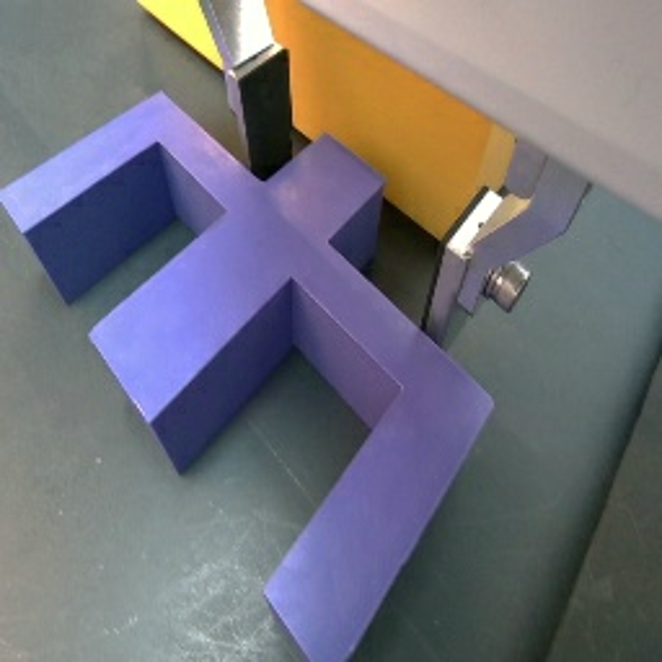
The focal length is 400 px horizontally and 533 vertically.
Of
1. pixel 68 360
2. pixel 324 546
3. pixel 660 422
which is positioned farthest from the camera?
pixel 68 360

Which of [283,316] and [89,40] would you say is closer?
[283,316]

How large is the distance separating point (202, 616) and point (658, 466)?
134mm

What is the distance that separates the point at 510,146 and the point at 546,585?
120mm

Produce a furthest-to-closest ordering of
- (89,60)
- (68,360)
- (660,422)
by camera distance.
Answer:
(89,60) > (68,360) > (660,422)

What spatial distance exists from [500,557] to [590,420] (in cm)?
5.3

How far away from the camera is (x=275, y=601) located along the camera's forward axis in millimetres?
87

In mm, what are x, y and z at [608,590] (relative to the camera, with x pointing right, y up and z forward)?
(73, -50, 102)

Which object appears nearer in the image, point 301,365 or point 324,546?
point 324,546

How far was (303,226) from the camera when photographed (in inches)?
5.33

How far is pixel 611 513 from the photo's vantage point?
0.376 ft

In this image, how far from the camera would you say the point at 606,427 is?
5.49 inches

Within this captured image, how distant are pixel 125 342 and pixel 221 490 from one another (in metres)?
0.044

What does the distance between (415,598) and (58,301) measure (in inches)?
5.95

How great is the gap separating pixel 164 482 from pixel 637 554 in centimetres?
13.4

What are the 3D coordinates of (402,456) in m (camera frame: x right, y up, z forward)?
(0.020, -0.024, 0.102)

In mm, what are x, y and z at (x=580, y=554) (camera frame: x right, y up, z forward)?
(78, -51, 121)

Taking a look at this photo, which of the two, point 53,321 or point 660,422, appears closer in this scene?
point 660,422

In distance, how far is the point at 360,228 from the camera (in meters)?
0.148

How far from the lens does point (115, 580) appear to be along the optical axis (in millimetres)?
114

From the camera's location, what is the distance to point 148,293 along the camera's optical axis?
12.1cm

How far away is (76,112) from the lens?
8.17 inches

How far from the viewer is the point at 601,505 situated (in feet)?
0.419
